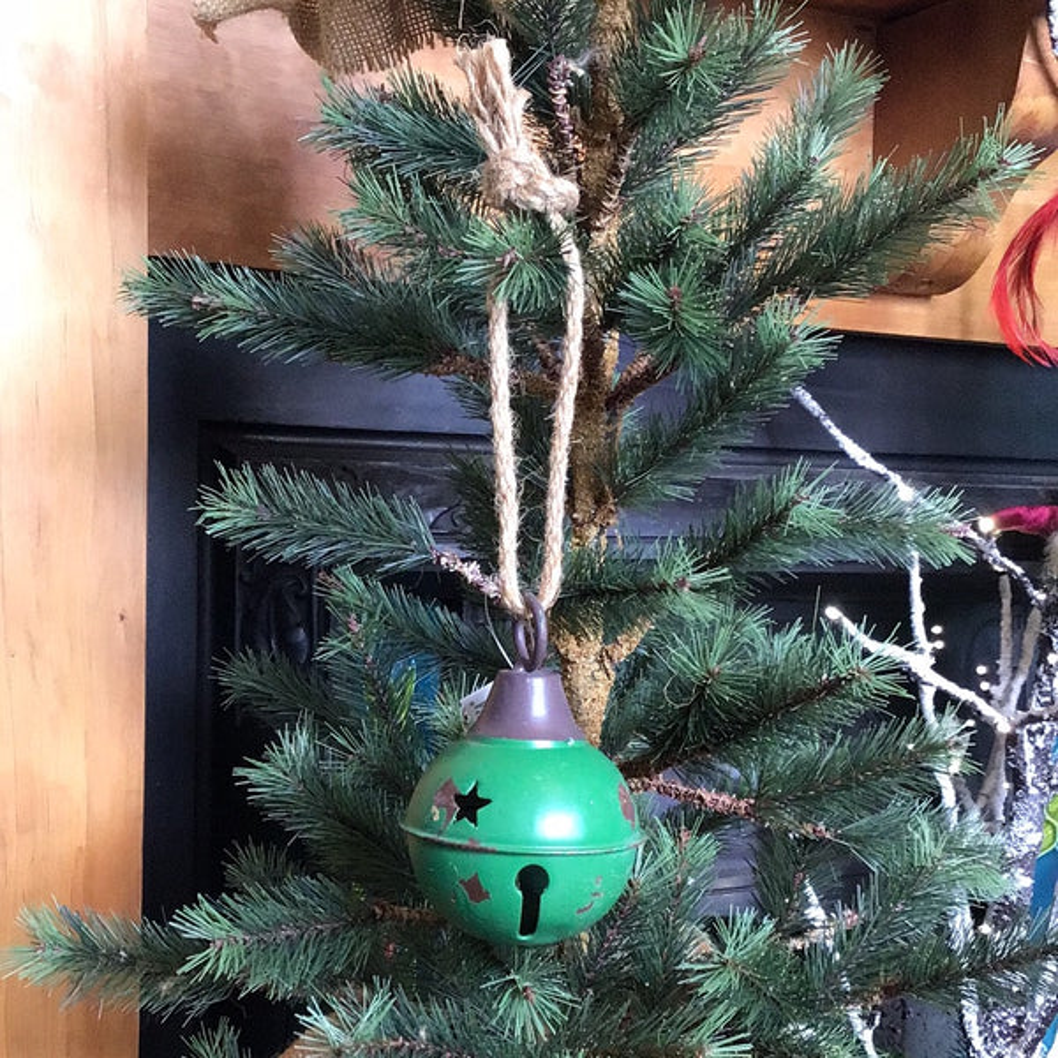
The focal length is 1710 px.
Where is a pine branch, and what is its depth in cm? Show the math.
Position in the image: (307, 316)
Opposite edges: (124, 284), (480, 330)
Size in the image = sqrt((480 - 124)^2 + (330 - 284)^2) = 359 px
Physical size ≈ 13.6 cm
Distance = focal length * physical size / size in the image = 1710 * 13.6 / 359 = 64.8 cm
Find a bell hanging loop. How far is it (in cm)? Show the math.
Position in the image: (535, 635)
Opposite edges: (529, 670), (533, 595)
Size in the image = sqrt((533 - 529)^2 + (670 - 595)^2) = 75 px
Physical size ≈ 2.5 cm
Distance = focal length * physical size / size in the image = 1710 * 2.5 / 75 = 57.0 cm
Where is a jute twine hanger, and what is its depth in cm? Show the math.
Position in the image: (558, 203)
Opposite edges: (505, 44), (536, 610)
Size in the image = sqrt((536 - 505)^2 + (610 - 44)^2) = 567 px
Physical size ≈ 18.3 cm
Distance = focal length * physical size / size in the image = 1710 * 18.3 / 567 = 55.2 cm
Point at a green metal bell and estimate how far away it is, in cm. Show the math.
Position in the image: (522, 815)
Opposite edges: (519, 942), (533, 600)
Size in the image = sqrt((533 - 519)^2 + (942 - 600)^2) = 342 px
Physical size ≈ 10.6 cm
Distance = focal length * physical size / size in the image = 1710 * 10.6 / 342 = 53.0 cm
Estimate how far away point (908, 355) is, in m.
1.02
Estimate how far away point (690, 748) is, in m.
0.63
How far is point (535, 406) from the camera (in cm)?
68.9
